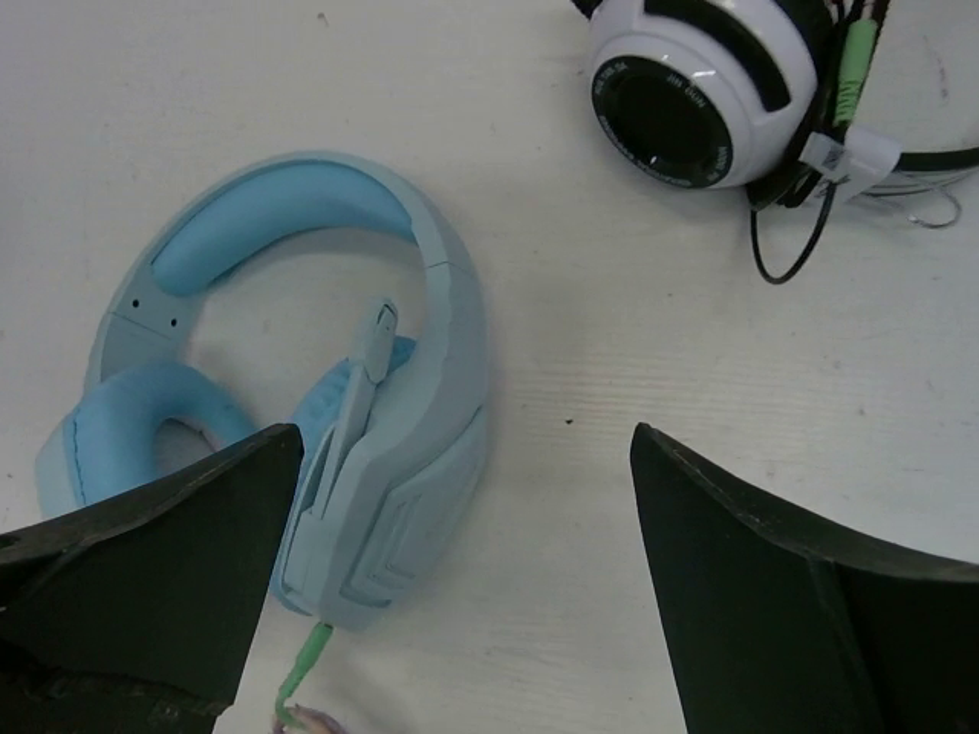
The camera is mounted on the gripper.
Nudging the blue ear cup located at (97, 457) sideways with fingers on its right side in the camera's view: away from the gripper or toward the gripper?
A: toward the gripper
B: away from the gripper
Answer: B
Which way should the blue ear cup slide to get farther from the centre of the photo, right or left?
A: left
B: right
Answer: A
